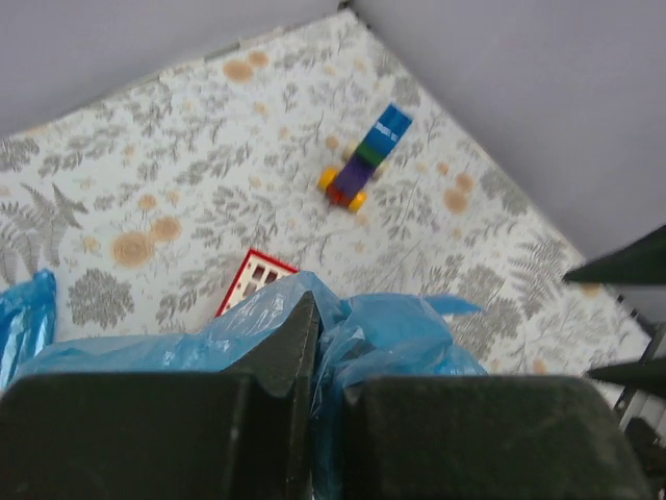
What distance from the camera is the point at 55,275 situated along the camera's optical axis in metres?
0.398

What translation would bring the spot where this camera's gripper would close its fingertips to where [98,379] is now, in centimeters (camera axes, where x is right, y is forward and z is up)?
(-1.8, -11.5, 0.7)

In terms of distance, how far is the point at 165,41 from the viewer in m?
0.508

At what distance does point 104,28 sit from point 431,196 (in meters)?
0.446

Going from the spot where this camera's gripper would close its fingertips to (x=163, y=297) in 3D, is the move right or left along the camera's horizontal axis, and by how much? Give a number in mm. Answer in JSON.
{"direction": "left", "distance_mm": 165}

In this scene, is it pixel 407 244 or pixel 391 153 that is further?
pixel 391 153

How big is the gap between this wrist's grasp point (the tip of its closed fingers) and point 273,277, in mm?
284

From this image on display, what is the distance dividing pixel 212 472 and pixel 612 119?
0.673 metres

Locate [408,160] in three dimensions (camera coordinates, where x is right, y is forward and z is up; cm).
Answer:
(12.1, 59.2, 13.4)

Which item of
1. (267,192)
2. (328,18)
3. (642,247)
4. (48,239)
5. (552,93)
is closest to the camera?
(642,247)

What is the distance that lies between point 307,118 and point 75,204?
30.8 centimetres

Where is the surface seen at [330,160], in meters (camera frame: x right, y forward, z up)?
(0.008, 0.550, 0.125)

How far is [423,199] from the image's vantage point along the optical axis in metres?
0.573

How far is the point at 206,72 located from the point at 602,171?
0.574m

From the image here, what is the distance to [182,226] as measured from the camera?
1.493 feet

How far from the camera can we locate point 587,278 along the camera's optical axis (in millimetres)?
273

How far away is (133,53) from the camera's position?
49.0cm

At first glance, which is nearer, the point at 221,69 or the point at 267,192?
the point at 267,192

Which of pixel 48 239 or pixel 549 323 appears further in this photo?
pixel 549 323

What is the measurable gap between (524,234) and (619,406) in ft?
0.858

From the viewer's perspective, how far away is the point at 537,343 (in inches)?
21.24

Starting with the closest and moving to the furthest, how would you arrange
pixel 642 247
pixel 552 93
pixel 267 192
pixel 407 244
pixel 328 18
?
pixel 642 247
pixel 267 192
pixel 407 244
pixel 552 93
pixel 328 18

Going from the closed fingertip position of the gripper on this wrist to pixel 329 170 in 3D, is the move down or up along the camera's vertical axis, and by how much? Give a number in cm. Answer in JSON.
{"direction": "up", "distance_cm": 12.1}

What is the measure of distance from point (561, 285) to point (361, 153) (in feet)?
1.210

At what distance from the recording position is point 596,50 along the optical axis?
0.511 meters

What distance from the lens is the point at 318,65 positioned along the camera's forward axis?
2.005 ft

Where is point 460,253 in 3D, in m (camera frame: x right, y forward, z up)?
(0.185, 0.557, 0.000)
